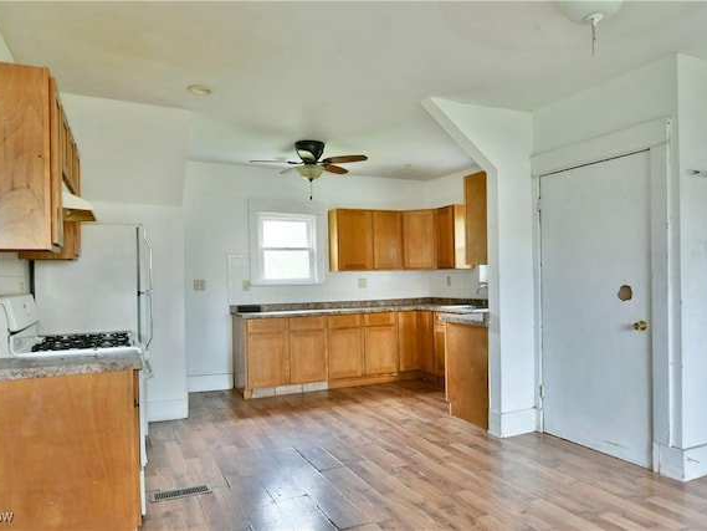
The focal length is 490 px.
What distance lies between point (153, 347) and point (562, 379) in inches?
130

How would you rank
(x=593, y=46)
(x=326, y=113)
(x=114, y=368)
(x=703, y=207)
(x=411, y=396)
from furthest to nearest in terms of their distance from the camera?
(x=411, y=396)
(x=326, y=113)
(x=703, y=207)
(x=593, y=46)
(x=114, y=368)

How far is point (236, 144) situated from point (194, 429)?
2.51m

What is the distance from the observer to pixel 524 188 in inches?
151

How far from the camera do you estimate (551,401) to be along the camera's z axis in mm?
3719

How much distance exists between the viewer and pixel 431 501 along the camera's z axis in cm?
264

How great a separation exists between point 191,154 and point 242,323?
1.76 meters

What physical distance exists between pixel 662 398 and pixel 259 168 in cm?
433

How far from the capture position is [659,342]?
2.98m

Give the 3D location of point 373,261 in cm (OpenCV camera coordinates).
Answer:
(24, -4, 596)

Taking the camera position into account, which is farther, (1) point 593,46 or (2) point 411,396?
(2) point 411,396

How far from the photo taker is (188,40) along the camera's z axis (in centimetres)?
252

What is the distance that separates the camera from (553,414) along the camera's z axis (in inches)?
146

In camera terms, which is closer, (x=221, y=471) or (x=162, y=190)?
(x=221, y=471)

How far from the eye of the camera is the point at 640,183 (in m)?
3.10

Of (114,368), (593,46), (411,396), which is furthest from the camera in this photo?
(411,396)

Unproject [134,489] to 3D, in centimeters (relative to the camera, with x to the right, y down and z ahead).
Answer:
(-95, 97, 212)

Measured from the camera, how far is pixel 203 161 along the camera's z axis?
519 centimetres

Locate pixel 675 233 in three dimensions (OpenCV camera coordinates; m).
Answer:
(1.87, -0.19, 2.92)

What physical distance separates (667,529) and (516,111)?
2.84 metres

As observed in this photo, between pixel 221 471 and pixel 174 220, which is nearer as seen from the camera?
pixel 221 471

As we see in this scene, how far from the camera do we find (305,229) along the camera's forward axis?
5.90 m

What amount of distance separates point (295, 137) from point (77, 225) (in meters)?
1.89
